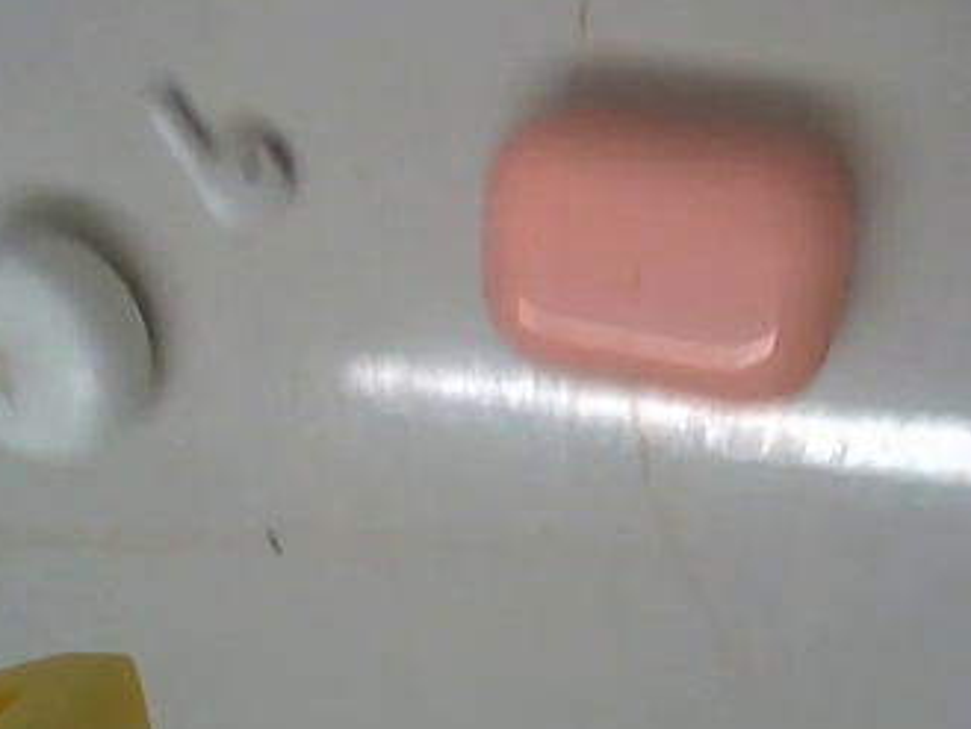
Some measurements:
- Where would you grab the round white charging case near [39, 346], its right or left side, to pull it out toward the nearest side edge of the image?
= left
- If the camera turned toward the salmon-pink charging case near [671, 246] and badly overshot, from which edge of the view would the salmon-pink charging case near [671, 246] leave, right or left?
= left
